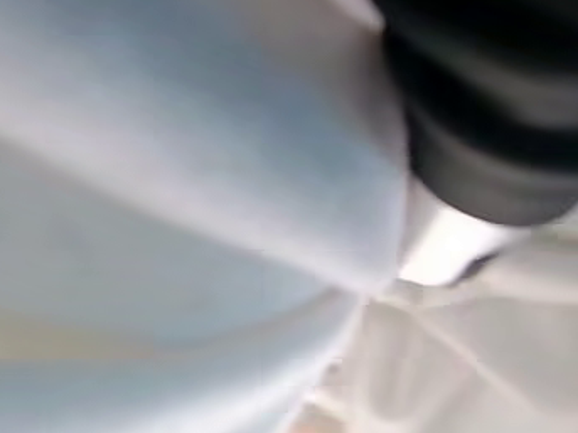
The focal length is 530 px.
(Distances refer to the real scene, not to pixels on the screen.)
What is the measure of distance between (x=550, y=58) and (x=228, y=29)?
0.035 m

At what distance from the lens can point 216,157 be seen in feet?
0.200

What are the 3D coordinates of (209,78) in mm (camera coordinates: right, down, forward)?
(-9, -15, 60)

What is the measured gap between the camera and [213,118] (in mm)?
62

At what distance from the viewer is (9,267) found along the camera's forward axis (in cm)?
5.8

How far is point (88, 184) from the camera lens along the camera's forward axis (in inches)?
2.28

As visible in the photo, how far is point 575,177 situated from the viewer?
0.073 metres

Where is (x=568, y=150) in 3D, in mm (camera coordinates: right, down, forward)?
(36, -8, 71)

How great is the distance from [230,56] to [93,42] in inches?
0.60

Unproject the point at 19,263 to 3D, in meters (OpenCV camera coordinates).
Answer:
(-0.030, 0.005, 0.058)

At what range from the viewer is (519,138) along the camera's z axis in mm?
70

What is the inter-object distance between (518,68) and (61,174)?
0.167 feet

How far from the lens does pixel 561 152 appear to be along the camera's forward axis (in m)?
0.071

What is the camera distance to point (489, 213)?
0.251 feet

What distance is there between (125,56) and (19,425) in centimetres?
4.4

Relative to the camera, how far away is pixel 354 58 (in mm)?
65

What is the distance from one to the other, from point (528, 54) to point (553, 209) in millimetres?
29
